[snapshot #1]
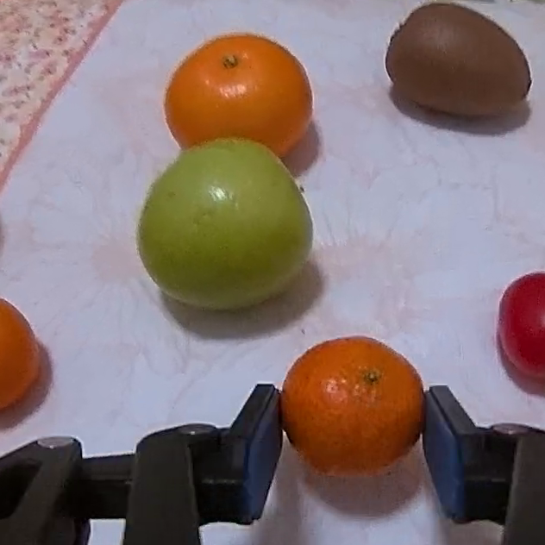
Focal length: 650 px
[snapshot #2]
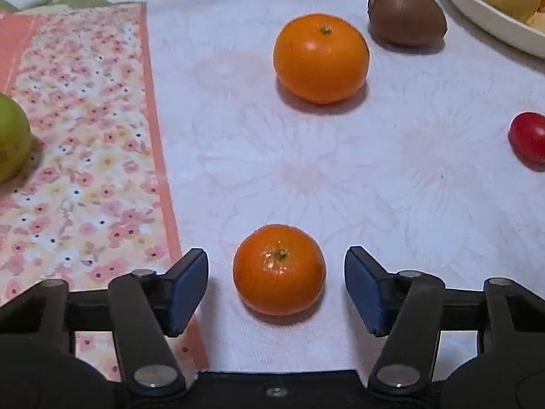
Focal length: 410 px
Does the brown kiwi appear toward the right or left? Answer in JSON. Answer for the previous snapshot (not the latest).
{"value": "right"}

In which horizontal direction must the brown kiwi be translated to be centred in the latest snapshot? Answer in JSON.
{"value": "left"}

